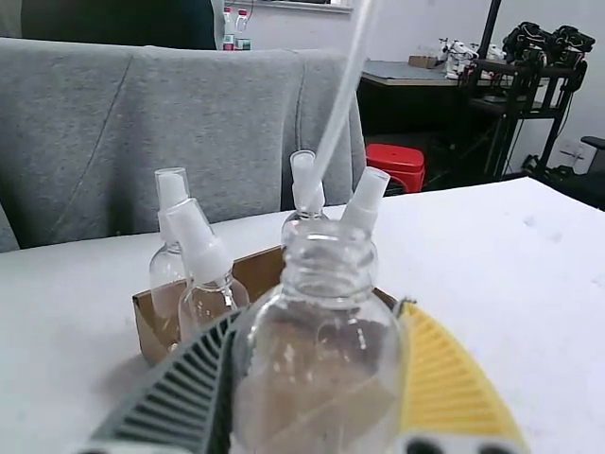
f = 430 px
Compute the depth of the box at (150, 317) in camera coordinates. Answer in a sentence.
The distance between the lens and the box at (150, 317) is 30.2 centimeters.
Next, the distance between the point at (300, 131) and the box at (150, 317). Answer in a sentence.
The distance separating the point at (300, 131) and the box at (150, 317) is roughly 31.7 centimeters.
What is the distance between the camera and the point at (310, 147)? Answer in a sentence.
In camera coordinates, the point at (310, 147) has a depth of 55.6 centimeters.
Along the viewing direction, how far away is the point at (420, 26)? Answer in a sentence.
The distance from the camera to the point at (420, 26) is 235.8 centimeters.
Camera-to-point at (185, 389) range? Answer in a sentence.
The point at (185, 389) has a depth from the camera of 8.8 centimeters.
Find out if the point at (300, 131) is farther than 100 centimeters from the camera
No
